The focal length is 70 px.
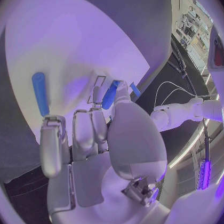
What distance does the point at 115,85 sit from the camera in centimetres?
13.3

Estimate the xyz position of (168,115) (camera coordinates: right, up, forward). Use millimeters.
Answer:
(290, -16, 308)

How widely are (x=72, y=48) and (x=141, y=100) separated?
2.369 feet

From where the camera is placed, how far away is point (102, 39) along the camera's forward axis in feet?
0.24

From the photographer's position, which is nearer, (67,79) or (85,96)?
(67,79)

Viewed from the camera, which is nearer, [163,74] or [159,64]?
[159,64]

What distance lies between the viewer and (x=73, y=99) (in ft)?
0.38

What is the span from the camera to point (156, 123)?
31.8 cm

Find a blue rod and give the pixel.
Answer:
(39,93)

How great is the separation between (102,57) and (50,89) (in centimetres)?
8.0

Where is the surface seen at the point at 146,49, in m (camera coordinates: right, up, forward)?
(0.096, 0.135, 0.154)

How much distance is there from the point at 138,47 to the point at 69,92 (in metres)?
0.16

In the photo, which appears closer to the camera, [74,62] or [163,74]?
[74,62]

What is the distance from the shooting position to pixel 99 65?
101mm

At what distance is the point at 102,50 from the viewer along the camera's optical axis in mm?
85

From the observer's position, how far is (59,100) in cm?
9.2

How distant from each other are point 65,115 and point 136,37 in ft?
0.61

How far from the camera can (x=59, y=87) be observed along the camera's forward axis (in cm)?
7.8
